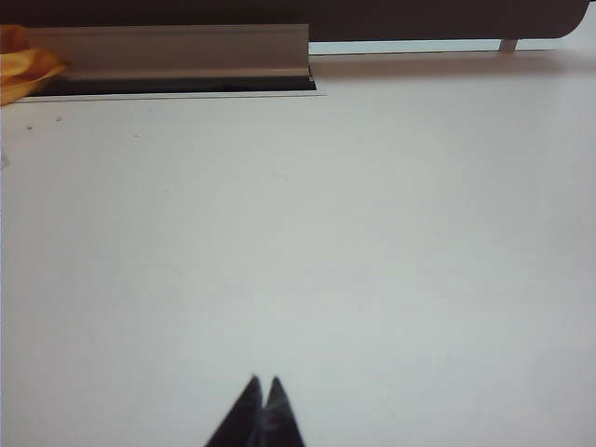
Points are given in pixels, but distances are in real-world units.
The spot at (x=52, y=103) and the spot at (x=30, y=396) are 0.398 m apart.
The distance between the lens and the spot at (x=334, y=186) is 0.367 m.
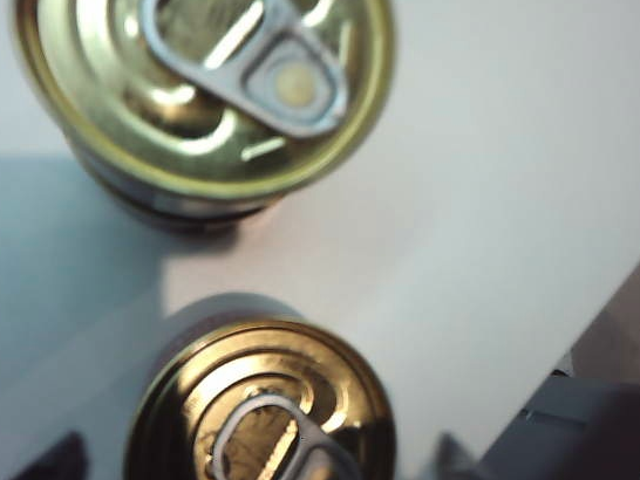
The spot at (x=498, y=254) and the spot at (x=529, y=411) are 0.351 m apart.
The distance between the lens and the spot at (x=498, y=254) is 0.167 m.
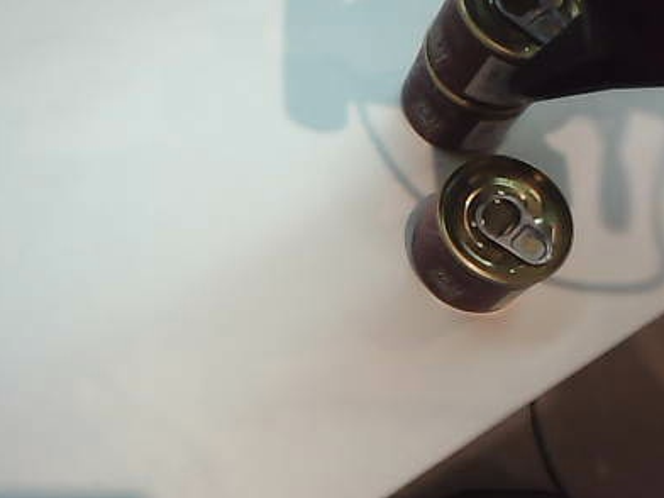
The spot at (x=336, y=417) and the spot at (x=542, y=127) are 0.169 m apart.
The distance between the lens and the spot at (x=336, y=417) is 0.290 m.
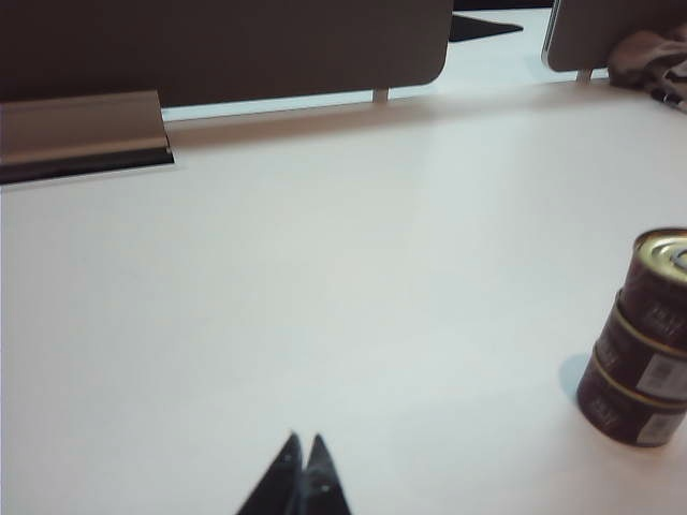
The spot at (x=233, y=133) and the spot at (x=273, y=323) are 0.369 m apart.
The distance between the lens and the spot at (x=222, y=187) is 0.501 m.
